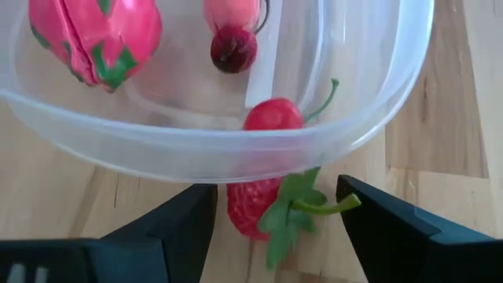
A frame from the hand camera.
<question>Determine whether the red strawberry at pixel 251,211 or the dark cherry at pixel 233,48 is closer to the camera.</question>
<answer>red strawberry</answer>
